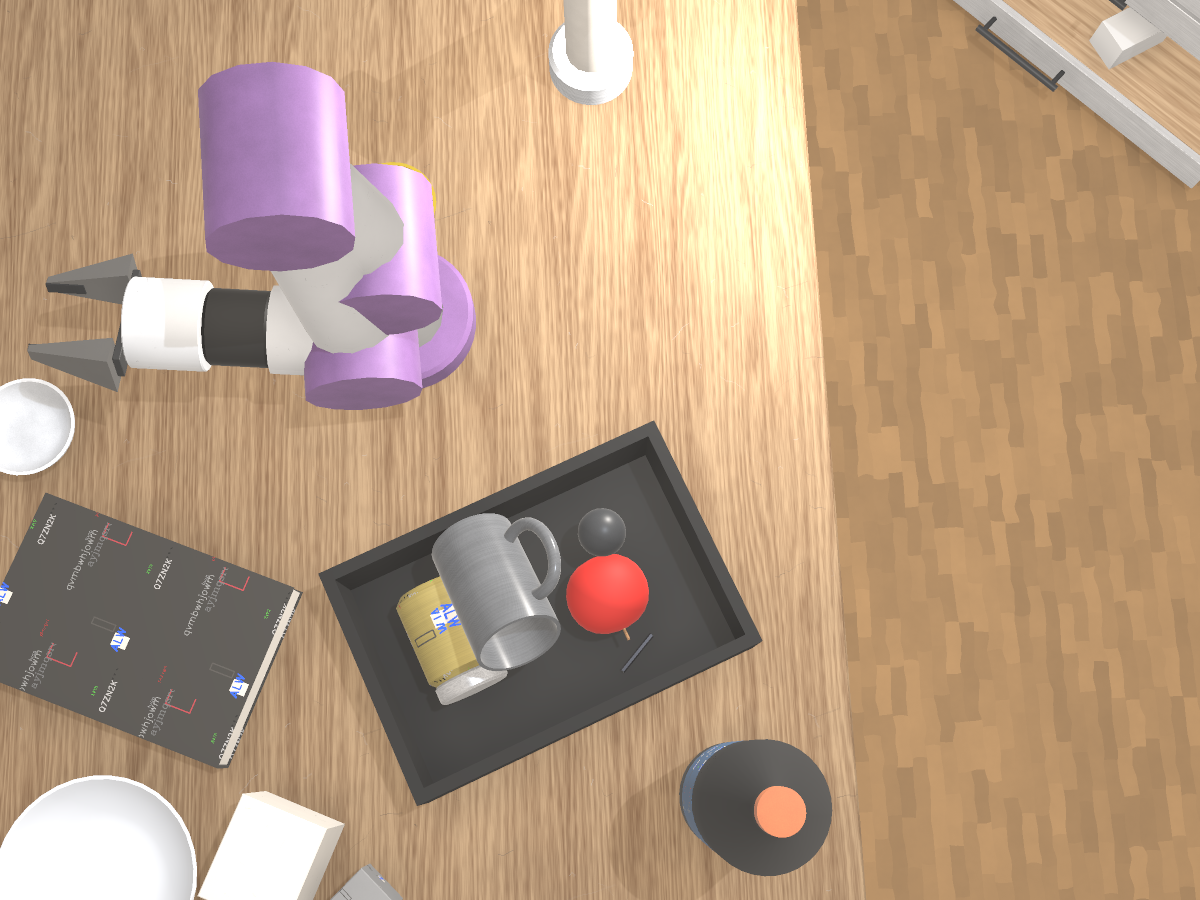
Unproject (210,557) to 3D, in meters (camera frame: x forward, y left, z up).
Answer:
(1.130, 0.326, -0.090)

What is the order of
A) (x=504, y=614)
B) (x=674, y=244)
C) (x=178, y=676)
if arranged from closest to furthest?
(x=504, y=614) → (x=178, y=676) → (x=674, y=244)

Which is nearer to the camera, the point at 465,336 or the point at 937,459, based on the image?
the point at 465,336

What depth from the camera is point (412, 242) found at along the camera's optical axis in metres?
1.003

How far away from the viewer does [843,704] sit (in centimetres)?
113.7

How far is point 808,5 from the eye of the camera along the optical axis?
2.147m

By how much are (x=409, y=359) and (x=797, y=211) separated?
1.291 ft

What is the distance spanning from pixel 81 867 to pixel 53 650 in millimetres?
178

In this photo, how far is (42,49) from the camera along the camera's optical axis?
1270 millimetres

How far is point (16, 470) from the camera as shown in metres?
1.161

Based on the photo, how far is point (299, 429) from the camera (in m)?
1.189

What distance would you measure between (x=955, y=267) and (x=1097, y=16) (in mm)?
477

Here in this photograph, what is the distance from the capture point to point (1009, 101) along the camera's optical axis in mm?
2110

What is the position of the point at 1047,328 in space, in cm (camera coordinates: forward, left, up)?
(202.9, -67.3, 18.3)

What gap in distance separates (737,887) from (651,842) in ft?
0.258

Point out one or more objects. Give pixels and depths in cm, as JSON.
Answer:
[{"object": "ball", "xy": [601, 532], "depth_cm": 109.0}]

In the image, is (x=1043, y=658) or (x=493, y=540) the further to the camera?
(x=1043, y=658)

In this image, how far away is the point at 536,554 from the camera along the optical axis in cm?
116.2
